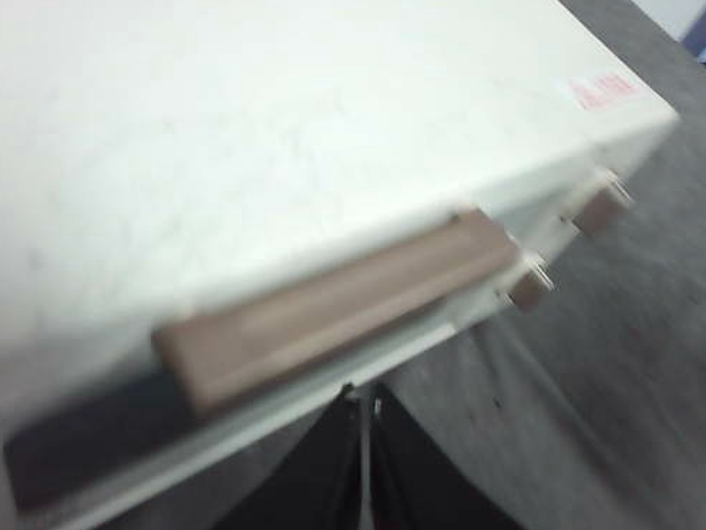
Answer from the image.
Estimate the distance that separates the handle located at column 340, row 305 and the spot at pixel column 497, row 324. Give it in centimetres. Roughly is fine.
30 centimetres
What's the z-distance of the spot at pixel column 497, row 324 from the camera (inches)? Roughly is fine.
I'd say 19 inches.
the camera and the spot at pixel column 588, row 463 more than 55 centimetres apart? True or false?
False
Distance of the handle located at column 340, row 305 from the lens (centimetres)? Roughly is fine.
Approximately 20 centimetres.
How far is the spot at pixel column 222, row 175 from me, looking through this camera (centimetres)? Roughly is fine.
Roughly 20 centimetres.
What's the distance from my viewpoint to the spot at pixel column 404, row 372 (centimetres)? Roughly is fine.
43 centimetres, roughly.
